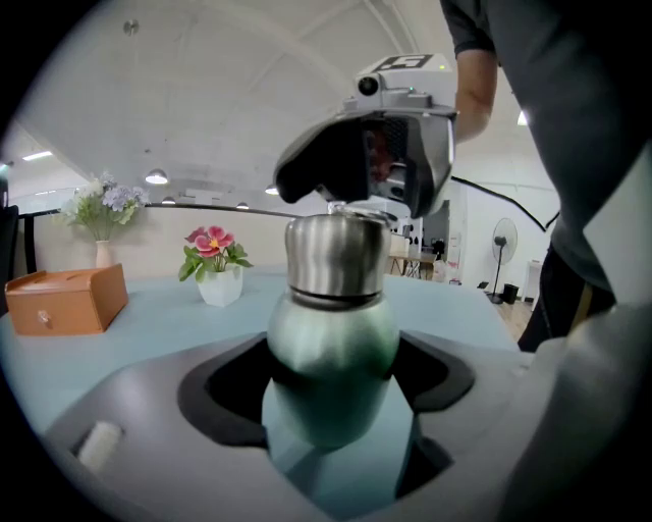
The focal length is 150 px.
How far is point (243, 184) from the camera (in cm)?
464.0
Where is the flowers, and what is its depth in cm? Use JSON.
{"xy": [209, 242], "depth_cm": 22.6}
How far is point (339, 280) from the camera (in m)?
0.073
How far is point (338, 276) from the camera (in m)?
0.073
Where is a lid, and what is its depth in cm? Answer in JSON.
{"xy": [333, 255], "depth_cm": 7.1}
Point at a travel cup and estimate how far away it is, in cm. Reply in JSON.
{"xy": [331, 351], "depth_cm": 7.0}
